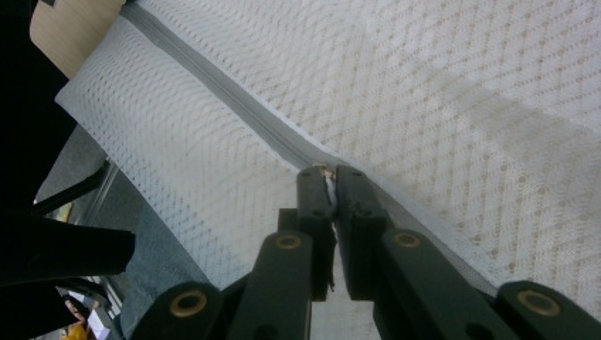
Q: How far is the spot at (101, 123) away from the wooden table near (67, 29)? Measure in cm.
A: 11.5 centimeters
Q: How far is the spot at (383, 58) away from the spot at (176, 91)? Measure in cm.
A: 12.9 centimeters
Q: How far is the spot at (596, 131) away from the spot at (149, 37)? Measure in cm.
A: 25.4 centimeters
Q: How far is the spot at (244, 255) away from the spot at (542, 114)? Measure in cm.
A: 14.8 centimeters
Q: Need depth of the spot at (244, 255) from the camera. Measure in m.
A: 0.164 meters
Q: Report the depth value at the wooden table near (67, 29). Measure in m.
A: 0.259 meters
